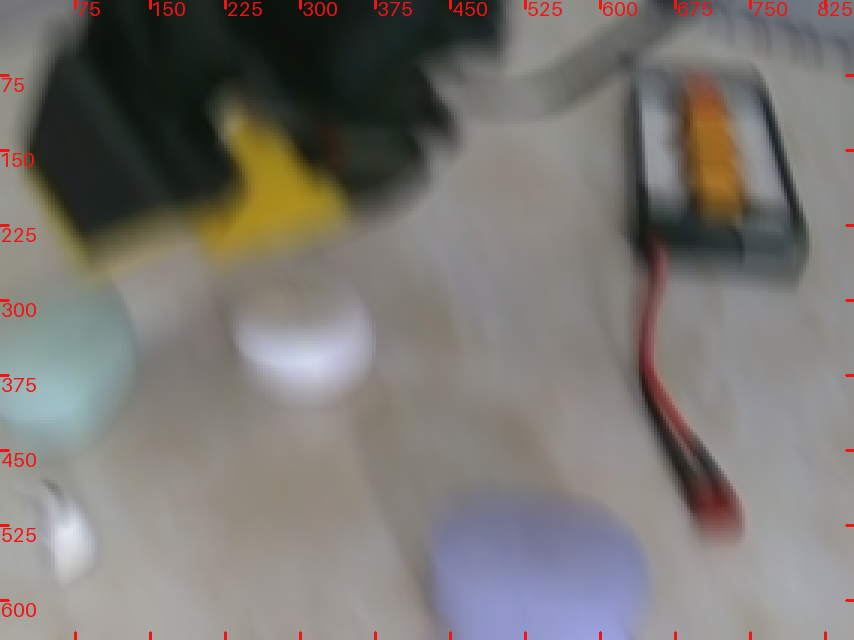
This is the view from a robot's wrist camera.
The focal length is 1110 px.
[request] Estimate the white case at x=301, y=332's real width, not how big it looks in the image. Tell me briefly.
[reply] Maybe 4.9 centimetres.
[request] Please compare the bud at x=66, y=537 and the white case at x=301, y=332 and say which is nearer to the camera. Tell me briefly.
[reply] The bud is nearer.
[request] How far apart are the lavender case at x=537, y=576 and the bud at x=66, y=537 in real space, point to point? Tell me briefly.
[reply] About 13.5 centimetres, straight-line.
